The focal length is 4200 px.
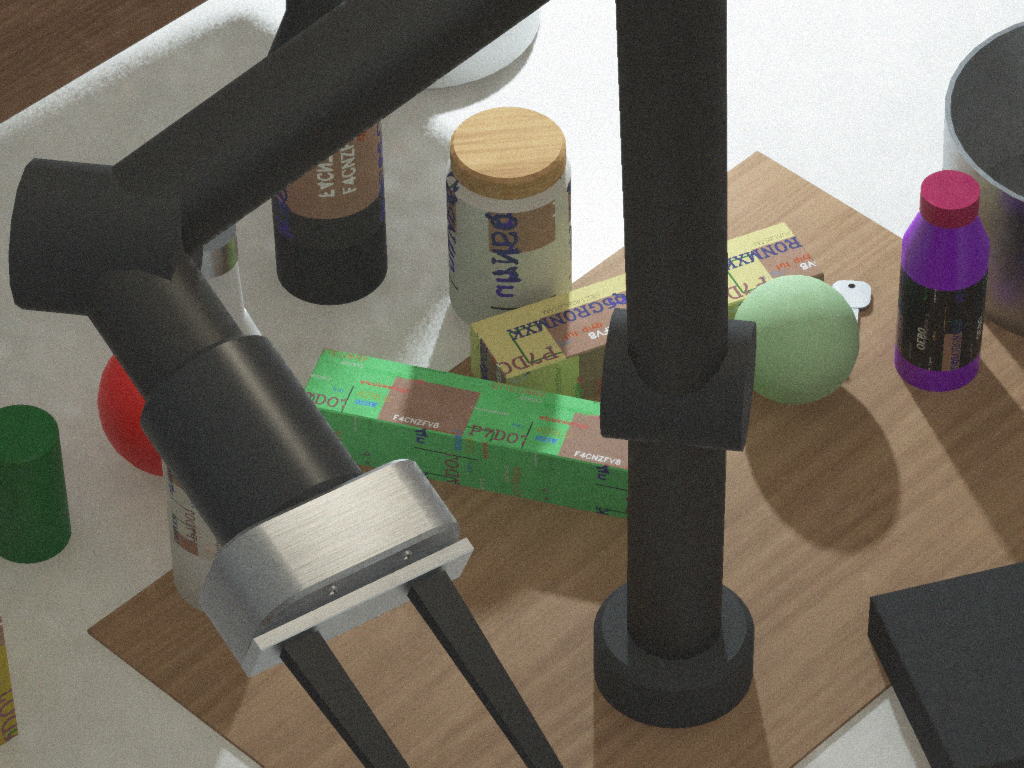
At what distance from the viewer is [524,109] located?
2180 millimetres

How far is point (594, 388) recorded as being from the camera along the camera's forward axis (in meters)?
2.183

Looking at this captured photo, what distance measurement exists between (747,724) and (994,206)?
323mm

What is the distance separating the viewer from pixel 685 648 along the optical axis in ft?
6.574

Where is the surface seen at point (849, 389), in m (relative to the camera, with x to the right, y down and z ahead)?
(0.176, 0.003, 2.189)

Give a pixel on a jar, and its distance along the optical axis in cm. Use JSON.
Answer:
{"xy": [507, 212], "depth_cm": 215.2}

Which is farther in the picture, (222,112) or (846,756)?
(846,756)

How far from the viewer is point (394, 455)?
2.141 metres

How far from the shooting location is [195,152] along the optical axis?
5.297ft

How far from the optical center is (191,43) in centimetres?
240.2

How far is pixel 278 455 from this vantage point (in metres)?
1.574

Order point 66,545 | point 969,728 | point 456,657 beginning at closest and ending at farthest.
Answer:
point 456,657
point 969,728
point 66,545

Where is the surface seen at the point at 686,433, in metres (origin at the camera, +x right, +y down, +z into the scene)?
(0.079, 0.022, 1.892)

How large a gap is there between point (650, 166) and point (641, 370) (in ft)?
0.513

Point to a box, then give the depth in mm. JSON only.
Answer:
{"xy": [473, 431], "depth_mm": 2120}

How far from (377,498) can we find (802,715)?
50.6cm

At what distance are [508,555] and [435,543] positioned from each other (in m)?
0.524

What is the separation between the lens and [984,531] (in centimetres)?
211.5
